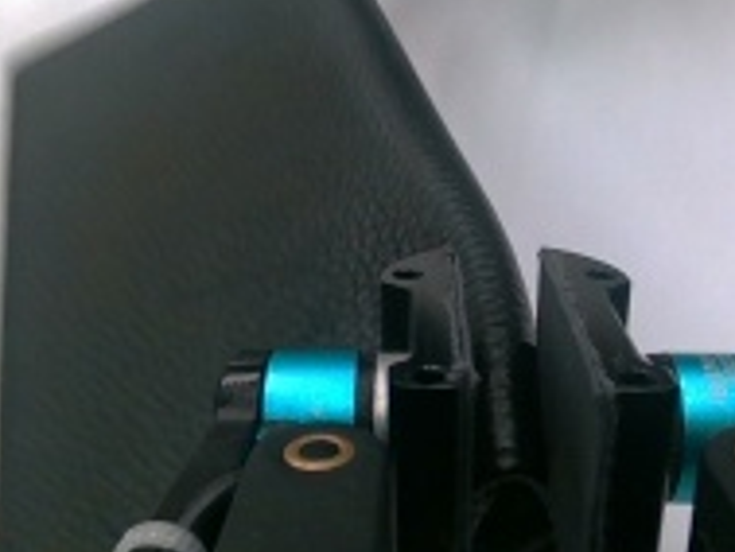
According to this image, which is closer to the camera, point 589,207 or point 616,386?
point 616,386

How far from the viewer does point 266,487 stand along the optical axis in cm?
6.9

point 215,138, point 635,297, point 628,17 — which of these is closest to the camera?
point 635,297

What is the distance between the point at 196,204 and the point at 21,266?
0.043 meters

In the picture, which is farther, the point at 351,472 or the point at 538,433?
the point at 538,433

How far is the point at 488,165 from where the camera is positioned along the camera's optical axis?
193 mm

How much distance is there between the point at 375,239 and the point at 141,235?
0.058 m

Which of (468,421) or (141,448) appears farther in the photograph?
(141,448)

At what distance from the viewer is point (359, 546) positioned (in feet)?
0.203

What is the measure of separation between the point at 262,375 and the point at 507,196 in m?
0.110

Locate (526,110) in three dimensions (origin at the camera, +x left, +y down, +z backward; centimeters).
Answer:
(-3.9, -4.0, -20.3)

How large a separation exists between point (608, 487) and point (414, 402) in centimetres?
2.1

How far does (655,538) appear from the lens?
8.1cm

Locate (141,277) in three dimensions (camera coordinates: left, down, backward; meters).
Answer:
(0.044, 0.001, -0.172)

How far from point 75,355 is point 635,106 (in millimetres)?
134

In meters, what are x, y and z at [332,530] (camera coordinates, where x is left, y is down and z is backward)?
(0.003, 0.019, -0.064)

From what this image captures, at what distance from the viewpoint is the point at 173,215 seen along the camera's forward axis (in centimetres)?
17.9

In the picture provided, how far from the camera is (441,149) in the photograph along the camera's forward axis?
160 mm

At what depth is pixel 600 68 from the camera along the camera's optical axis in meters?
0.207

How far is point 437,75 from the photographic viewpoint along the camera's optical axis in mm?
219

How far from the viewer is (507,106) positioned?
20.5 centimetres

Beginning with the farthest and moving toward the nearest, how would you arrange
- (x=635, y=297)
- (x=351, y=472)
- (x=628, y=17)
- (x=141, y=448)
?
(x=628, y=17) → (x=635, y=297) → (x=141, y=448) → (x=351, y=472)
